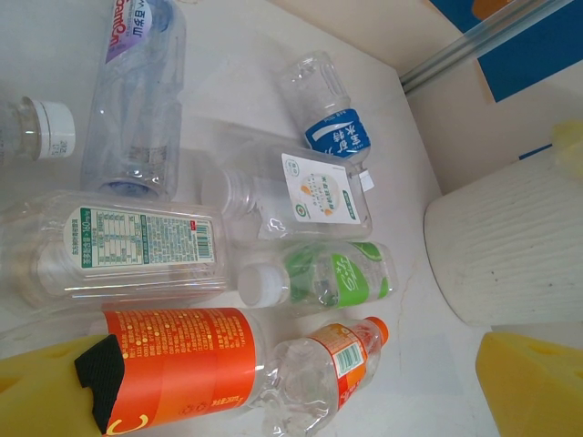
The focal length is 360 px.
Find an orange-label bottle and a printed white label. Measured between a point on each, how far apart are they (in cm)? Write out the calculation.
Orange-label bottle: pixel (189, 359), depth ≈ 17.6 cm
Printed white label: pixel (102, 237), depth ≈ 17.0 cm
Gap in the image plane ≈ 7.2 cm
Depth gap = 17.6 - 17.0 = 0.6 cm
Straight-line distance = √(gap in the image plane² + depth gap²) = √(7.2² + 0.6²) = 7.2 cm
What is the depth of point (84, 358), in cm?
8.0
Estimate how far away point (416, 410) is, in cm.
39.0
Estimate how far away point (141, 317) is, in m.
0.18
